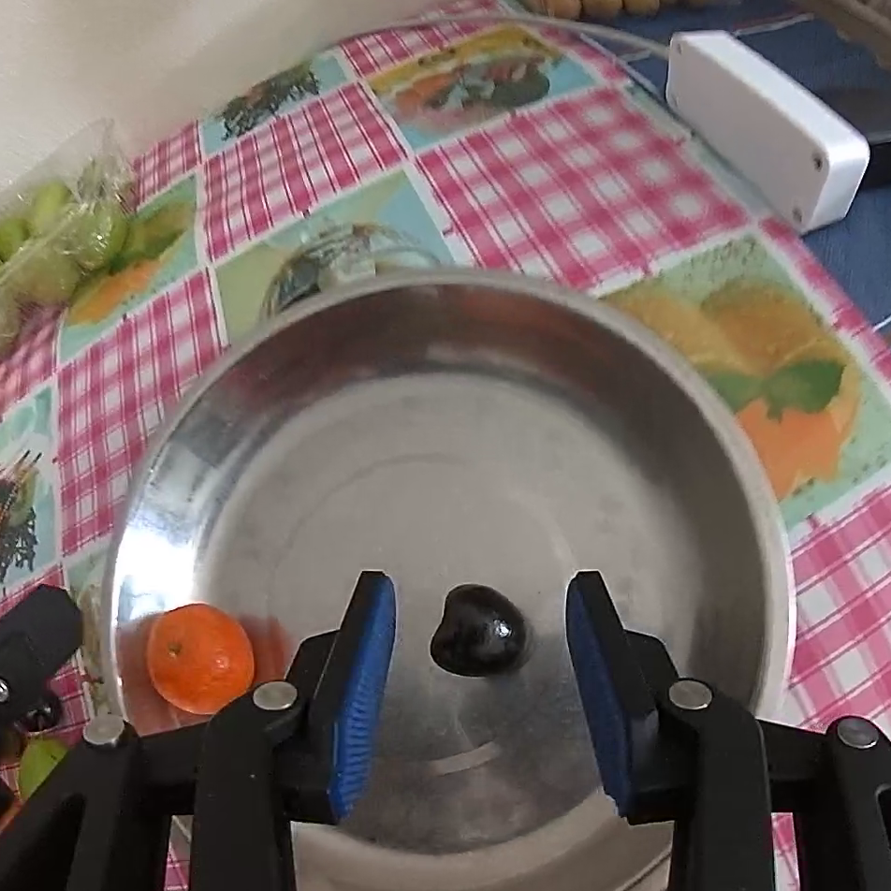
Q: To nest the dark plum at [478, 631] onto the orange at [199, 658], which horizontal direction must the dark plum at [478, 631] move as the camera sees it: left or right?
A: Left
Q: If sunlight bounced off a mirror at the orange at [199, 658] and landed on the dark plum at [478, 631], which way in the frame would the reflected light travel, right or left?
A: Right
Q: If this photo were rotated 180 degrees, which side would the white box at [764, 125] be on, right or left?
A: Left
